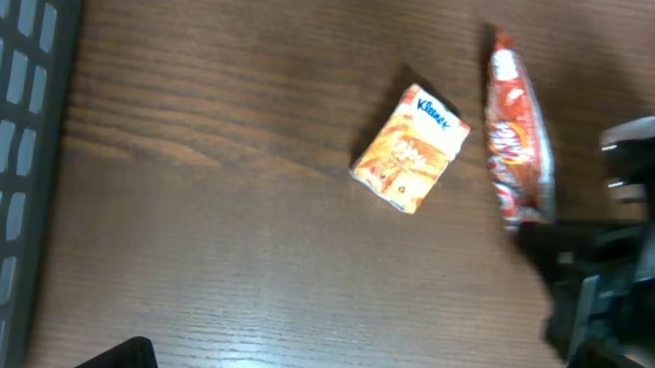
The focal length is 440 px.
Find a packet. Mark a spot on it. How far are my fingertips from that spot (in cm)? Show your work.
Where the fingertips would meet: at (356, 364), depth ≈ 9.5 cm
Packet: at (407, 156), depth ≈ 28.9 cm
Ahead = object depth - fingertip depth = 28.9 - 9.5 = 19.4 cm
Right of the fingertips ≈ 3.2 cm
Down from the fingertips ≈ -7.0 cm
Total distance = √(ahead² + right² + down²) = √(19.4² + 3.2² + (-7.0)²) = 20.9 cm
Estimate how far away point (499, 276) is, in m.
0.329
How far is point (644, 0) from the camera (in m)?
0.350
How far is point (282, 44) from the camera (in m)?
0.311
